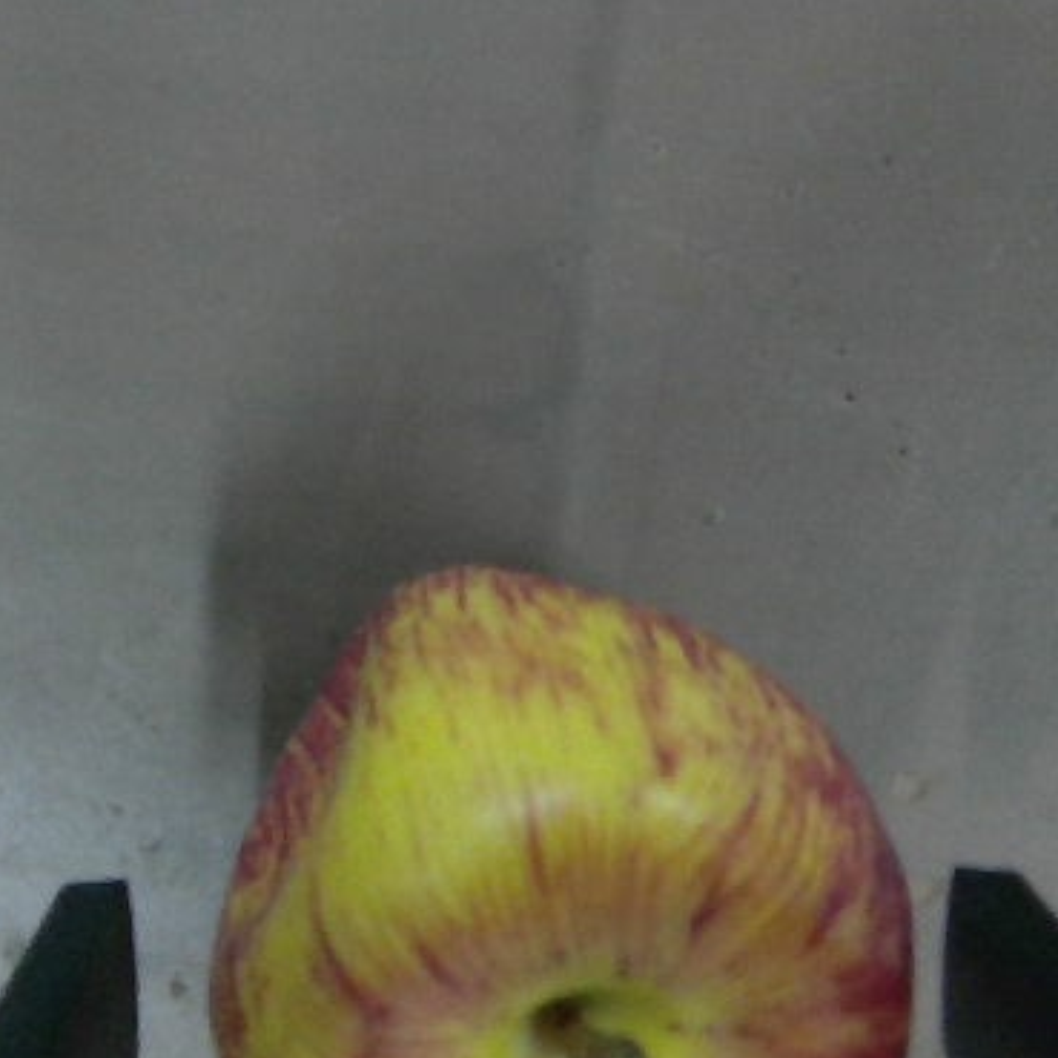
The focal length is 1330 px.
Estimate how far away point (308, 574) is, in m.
0.17
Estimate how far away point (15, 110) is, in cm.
16.5
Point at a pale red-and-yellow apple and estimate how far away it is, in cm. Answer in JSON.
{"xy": [563, 870], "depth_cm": 10.6}
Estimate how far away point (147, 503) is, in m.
0.17
